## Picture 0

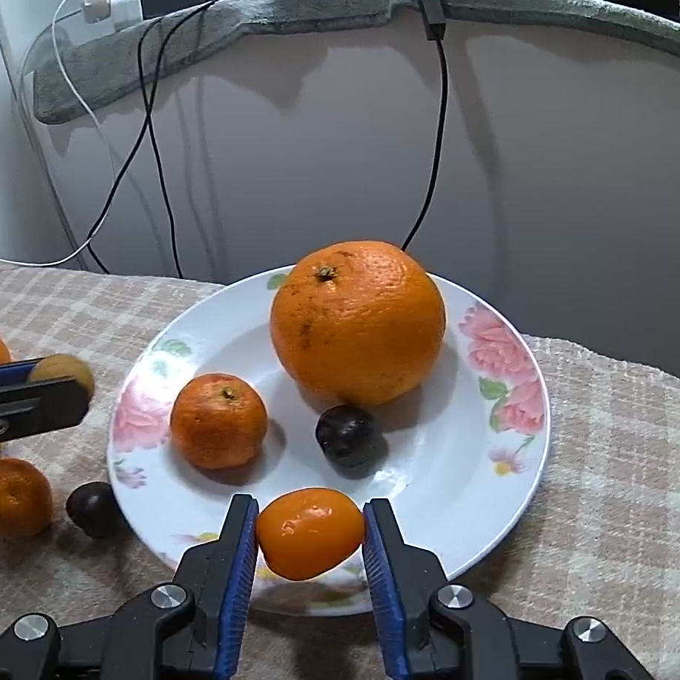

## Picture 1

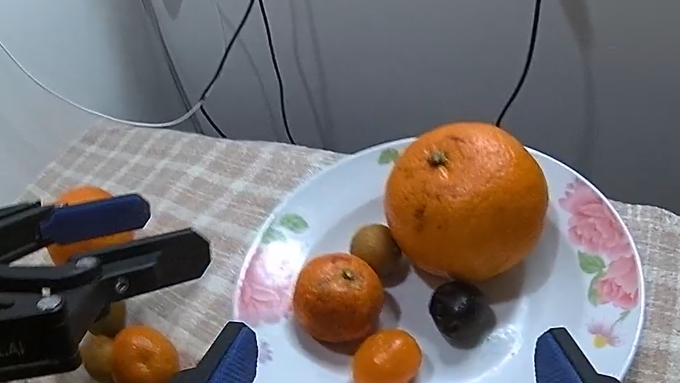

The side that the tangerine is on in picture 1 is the right.
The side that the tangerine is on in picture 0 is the left.
